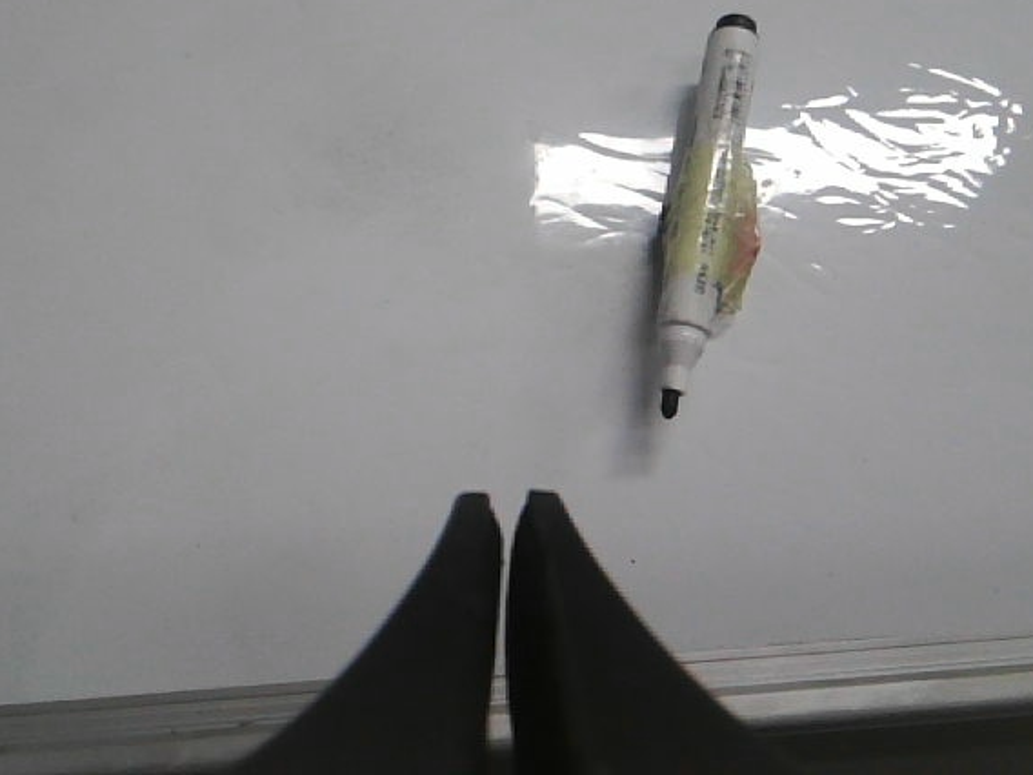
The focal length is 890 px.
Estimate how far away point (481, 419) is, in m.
0.260
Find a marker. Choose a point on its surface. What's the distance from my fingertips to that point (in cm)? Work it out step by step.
Where the fingertips would meet: pixel (503, 557), depth ≈ 11.6 cm
Marker: pixel (710, 210), depth ≈ 25.6 cm
Ahead = object depth - fingertip depth = 25.6 - 11.6 = 14.0 cm
Right of the fingertips ≈ 5.8 cm
Down from the fingertips ≈ -5.9 cm
Total distance = √(ahead² + right² + down²) = √(14.0² + 5.8² + (-5.9)²) = 16.3 cm
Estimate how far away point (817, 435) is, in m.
0.262
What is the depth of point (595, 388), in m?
0.264
